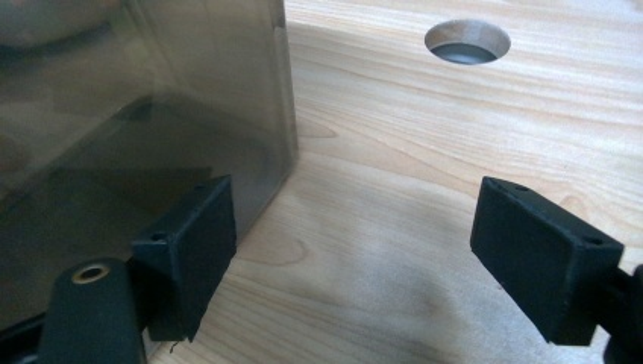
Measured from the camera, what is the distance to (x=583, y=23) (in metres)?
0.202

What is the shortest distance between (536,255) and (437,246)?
0.055 metres

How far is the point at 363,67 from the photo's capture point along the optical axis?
0.655 ft

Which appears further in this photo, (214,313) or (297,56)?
(297,56)

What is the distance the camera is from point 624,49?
7.20 inches

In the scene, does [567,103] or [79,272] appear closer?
[79,272]

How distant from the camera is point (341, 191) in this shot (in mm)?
147

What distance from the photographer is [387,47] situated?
20.9 centimetres

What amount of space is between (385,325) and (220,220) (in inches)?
2.66

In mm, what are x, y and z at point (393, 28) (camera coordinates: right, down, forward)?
(49, -104, 221)

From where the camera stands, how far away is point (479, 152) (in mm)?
152

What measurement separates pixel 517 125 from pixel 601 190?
4.4cm

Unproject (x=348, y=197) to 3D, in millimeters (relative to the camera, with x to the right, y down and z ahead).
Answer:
(12, 7, 145)

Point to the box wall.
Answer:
(138, 114)

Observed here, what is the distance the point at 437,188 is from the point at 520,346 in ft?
0.210

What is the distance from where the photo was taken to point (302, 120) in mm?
177

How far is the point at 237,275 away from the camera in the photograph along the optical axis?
129 mm

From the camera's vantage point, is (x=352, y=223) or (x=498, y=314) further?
(x=352, y=223)
